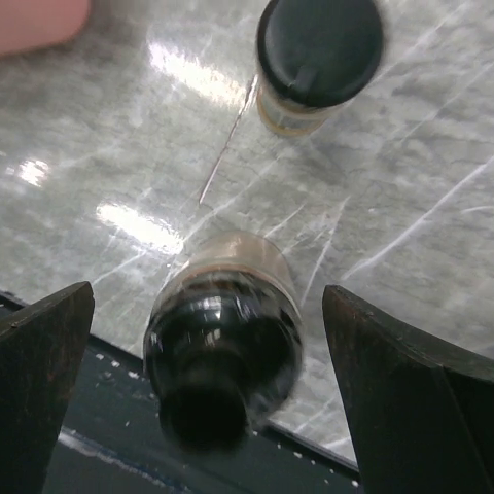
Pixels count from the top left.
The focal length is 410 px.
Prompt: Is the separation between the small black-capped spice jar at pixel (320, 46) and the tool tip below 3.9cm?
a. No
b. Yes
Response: a

